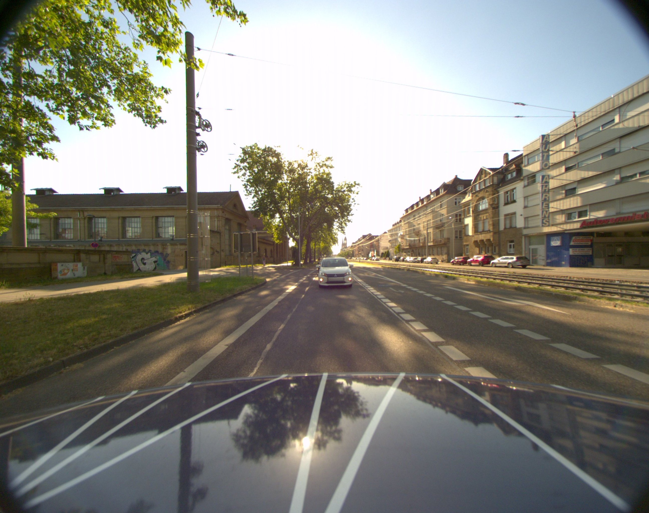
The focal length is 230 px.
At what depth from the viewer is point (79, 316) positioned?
232 inches

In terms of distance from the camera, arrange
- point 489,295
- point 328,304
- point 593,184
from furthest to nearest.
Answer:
point 593,184
point 489,295
point 328,304

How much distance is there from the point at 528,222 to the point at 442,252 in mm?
23532

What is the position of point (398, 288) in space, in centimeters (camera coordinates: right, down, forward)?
(352, 142, 1101)

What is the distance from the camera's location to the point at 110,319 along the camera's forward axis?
18.7 feet

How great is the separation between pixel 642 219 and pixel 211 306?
1284 inches

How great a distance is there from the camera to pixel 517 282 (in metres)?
13.4

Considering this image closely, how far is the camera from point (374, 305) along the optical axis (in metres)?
7.56

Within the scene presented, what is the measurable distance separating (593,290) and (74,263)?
1030 inches

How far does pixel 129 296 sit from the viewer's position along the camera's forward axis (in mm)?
8631

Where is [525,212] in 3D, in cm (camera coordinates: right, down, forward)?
(2675, -619, 3055)

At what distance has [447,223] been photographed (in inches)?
2011

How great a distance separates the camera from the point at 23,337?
4.41 metres

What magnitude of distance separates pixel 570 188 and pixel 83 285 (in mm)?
42151

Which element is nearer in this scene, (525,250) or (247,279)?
(247,279)

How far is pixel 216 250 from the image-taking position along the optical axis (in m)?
28.7

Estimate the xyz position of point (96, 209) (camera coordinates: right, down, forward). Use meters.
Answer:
(-29.59, -6.36, 29.46)

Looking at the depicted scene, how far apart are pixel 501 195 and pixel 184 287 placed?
42.8 metres

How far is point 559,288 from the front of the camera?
10.7 meters

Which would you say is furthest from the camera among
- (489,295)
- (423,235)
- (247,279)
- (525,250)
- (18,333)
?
(423,235)

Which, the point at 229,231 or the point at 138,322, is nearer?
the point at 138,322

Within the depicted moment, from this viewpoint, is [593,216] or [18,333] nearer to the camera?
[18,333]

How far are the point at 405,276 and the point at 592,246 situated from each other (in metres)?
25.5
